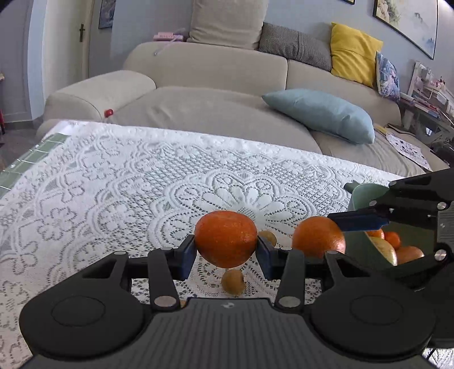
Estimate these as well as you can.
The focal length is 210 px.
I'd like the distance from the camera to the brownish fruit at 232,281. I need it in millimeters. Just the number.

191

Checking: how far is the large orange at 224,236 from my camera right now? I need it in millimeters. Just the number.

132

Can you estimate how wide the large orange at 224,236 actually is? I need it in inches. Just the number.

1.6

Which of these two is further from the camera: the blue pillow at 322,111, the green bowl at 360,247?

blue pillow

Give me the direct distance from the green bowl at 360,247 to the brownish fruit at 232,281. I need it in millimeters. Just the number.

138

